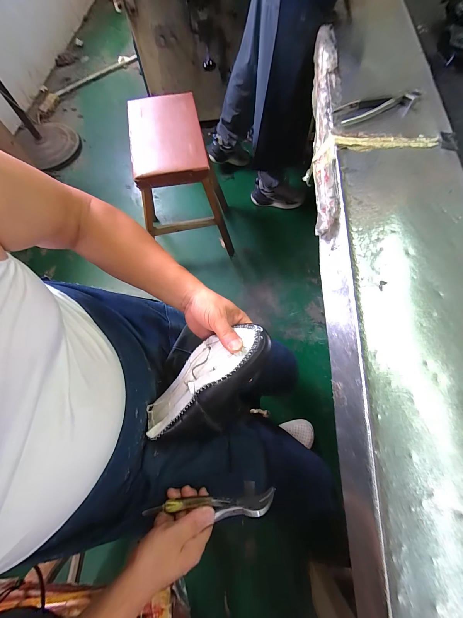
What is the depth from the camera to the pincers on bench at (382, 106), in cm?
49.4
